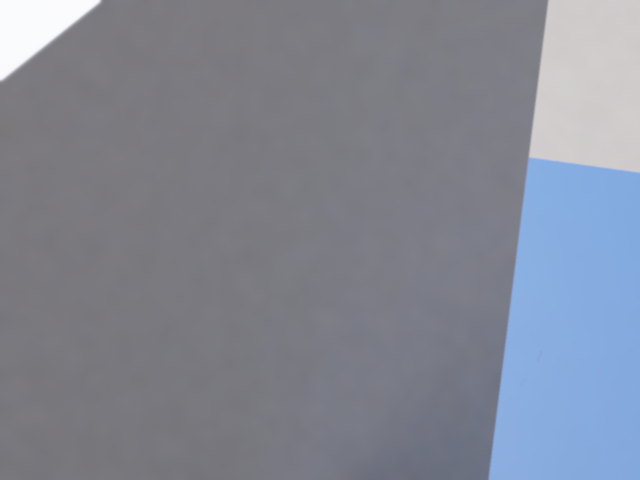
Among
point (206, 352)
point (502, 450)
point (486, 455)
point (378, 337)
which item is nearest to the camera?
point (206, 352)

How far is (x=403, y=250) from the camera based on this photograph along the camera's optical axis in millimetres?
630

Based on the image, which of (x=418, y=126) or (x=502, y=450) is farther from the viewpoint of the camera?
(x=502, y=450)

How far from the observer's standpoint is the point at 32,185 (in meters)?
0.458

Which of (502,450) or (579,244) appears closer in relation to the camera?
(502,450)

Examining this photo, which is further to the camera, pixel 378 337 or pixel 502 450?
pixel 502 450

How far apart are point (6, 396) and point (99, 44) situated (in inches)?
3.47

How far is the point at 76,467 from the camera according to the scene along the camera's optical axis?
0.542 metres

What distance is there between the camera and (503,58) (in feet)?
2.013

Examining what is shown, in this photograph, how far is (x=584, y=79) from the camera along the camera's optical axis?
2224mm

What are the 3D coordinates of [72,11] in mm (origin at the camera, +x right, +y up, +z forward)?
(-47, 43, 440)

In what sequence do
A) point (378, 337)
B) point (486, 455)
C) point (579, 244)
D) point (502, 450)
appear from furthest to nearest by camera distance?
point (579, 244), point (502, 450), point (486, 455), point (378, 337)

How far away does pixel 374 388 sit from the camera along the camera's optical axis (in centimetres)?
66.9

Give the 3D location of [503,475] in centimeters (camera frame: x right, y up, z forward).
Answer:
(7.5, -9.7, 96.0)

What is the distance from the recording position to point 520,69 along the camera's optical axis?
627 mm

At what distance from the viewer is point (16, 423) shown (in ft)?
1.662

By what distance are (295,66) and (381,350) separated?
0.508 feet

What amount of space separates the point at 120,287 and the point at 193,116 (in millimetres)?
43

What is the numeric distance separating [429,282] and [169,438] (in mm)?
114

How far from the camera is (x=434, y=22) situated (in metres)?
0.567

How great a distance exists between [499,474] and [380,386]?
299 mm

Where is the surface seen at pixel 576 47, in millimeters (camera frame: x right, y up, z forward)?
(247, 185, 2249)

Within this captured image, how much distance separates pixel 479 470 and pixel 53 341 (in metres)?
0.316
